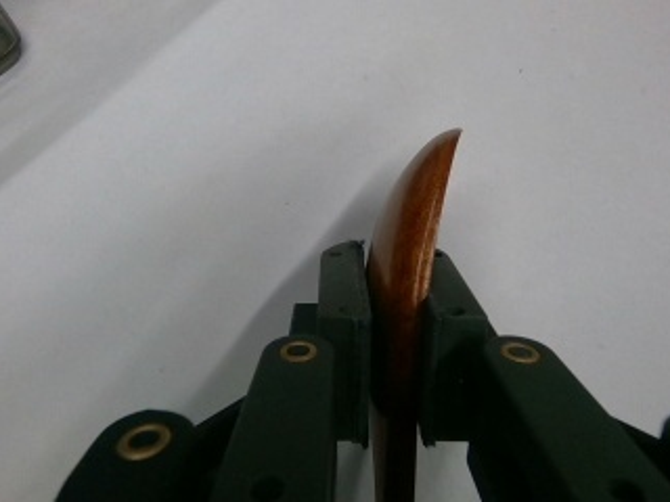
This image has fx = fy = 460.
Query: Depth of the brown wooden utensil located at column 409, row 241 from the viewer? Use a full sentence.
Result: The brown wooden utensil located at column 409, row 241 lies at roughly 8.3 cm from the camera.
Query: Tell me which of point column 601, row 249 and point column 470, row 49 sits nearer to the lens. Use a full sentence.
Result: In this photo, of point column 601, row 249 and point column 470, row 49, the one closer to the camera is point column 601, row 249.
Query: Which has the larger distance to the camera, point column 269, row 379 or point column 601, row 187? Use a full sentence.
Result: Seen from the camera, of point column 269, row 379 and point column 601, row 187 the further one is point column 601, row 187.
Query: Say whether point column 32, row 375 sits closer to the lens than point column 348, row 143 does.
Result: yes
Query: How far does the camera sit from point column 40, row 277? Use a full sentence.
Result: From the viewpoint of this photo, point column 40, row 277 is 11.5 cm away.
